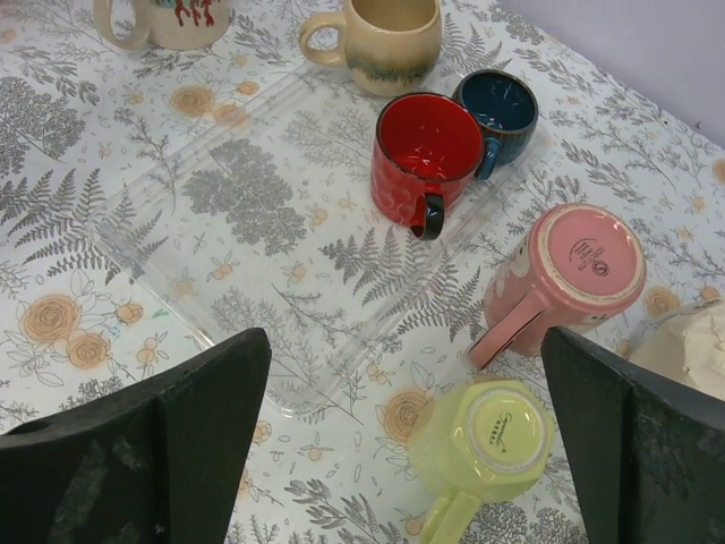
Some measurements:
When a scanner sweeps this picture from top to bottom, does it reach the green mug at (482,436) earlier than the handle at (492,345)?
no
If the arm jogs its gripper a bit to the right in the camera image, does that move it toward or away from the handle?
toward
